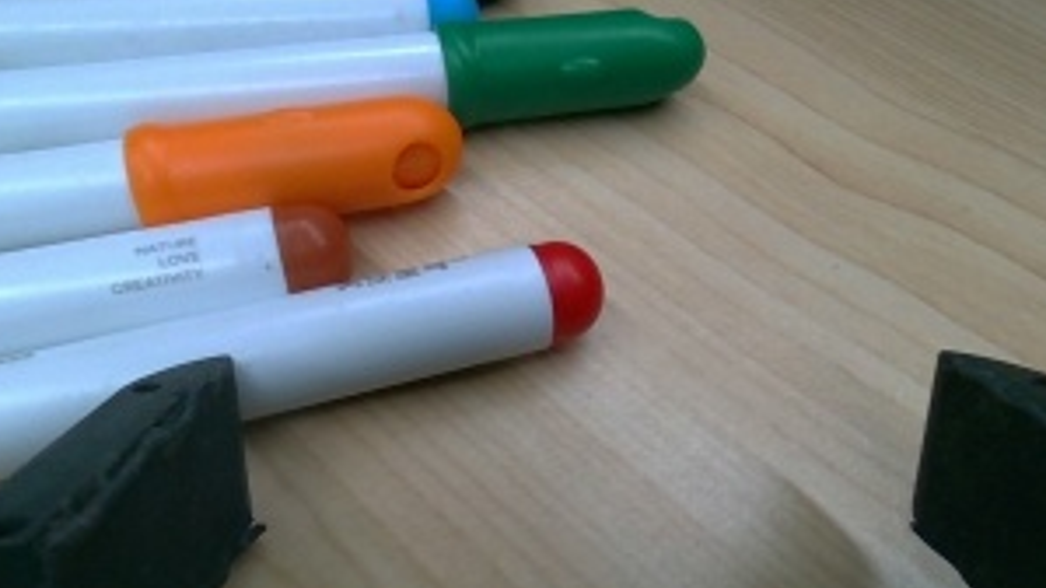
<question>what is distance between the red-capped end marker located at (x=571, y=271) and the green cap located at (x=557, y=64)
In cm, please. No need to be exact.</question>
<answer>Approx. 4cm.</answer>
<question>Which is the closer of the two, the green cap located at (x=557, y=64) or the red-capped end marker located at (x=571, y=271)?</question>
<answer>The red-capped end marker.</answer>
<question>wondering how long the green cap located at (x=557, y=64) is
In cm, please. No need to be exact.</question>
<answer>Approx. 5cm.</answer>
